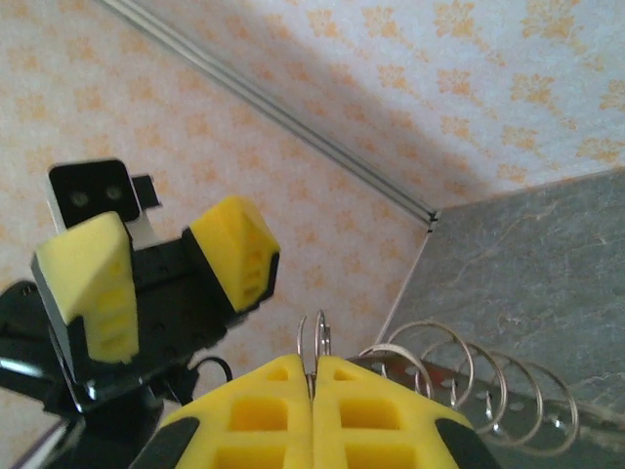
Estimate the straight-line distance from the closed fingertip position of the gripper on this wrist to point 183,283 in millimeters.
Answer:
141

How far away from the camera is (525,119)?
493mm

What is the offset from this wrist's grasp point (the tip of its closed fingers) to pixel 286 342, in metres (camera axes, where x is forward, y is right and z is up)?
(0.696, -0.062, -0.194)

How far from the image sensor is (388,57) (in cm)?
51.9

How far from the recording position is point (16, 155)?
66.5 centimetres

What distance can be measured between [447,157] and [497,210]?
12.3 centimetres

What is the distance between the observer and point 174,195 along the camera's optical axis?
0.740m

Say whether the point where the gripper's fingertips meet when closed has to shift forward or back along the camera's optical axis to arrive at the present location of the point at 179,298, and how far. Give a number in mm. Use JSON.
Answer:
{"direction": "forward", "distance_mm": 114}

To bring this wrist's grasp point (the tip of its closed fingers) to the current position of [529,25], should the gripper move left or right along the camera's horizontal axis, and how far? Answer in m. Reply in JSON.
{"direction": "right", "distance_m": 0.214}

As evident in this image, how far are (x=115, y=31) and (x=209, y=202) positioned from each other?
36.9cm

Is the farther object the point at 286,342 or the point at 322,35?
the point at 286,342

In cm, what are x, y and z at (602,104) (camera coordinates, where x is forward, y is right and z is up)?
(41.6, 31.4, 14.0)

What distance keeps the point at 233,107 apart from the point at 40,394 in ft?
2.100

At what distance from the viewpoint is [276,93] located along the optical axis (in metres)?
0.761

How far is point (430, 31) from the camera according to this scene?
1.466ft

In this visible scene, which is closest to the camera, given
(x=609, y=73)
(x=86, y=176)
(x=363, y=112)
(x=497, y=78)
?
(x=86, y=176)

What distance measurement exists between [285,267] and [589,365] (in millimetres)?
541

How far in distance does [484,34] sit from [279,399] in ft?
1.519

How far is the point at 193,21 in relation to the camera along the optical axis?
67.2cm

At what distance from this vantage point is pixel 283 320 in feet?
2.592

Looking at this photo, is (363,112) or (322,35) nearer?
(322,35)

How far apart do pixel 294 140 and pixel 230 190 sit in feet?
0.567

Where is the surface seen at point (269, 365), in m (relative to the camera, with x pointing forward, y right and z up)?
(0.083, -0.010, -0.029)

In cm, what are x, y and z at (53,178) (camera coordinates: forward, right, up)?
(20.9, -14.5, 2.9)

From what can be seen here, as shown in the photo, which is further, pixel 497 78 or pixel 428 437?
pixel 497 78

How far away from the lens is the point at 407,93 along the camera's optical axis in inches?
22.27

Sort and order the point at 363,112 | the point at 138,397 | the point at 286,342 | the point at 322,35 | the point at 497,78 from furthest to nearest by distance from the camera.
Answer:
the point at 286,342, the point at 363,112, the point at 322,35, the point at 497,78, the point at 138,397
